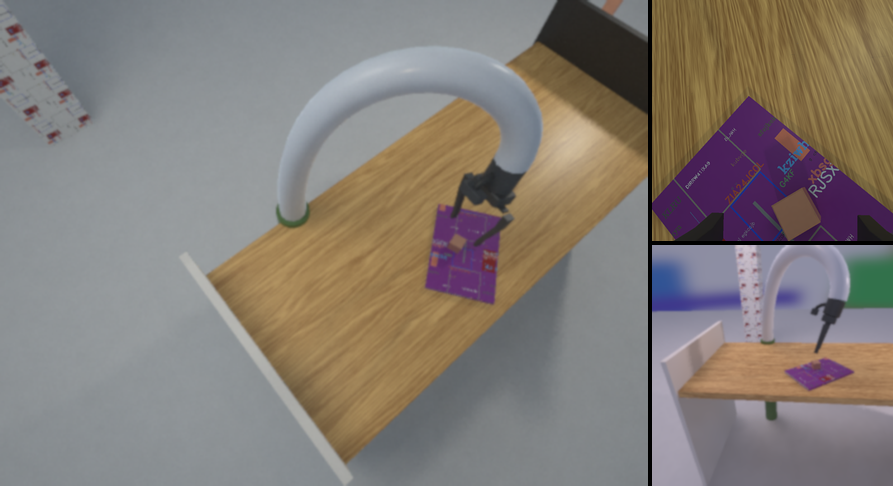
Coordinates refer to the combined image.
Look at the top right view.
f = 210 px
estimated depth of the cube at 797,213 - 17.6 centimeters.
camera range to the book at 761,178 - 22.4 centimeters.
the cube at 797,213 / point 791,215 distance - 0.5 centimeters.
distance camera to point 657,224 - 24.7 centimeters.
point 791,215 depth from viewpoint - 17.7 centimeters.
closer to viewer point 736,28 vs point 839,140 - Point 839,140.
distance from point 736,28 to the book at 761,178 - 21.1 centimeters.
